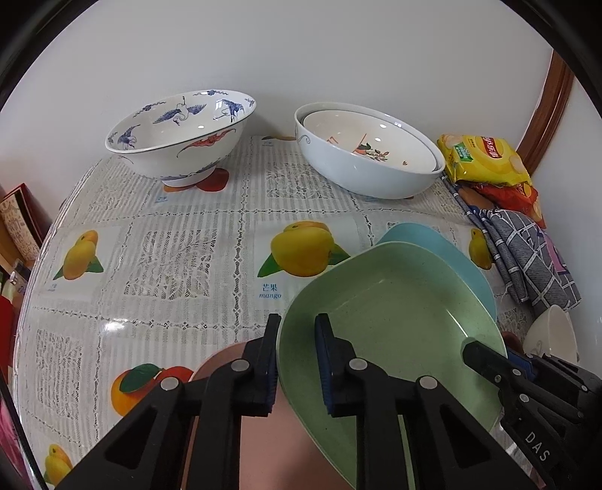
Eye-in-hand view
The green squarish plate near <395, 339> and the point at <395, 322> sit about eleven millimetres from each other.
The 3D distance between the point at <313, 295> and the light blue plate near <452, 256> comes to one hundred sixty-nine millimetres.
The camera sees the light blue plate near <452, 256> at a depth of one hundred ninety-eight millimetres.
Out of the point at <412, 396> and the point at <313, 295>, closest to the camera is the point at <412, 396>.
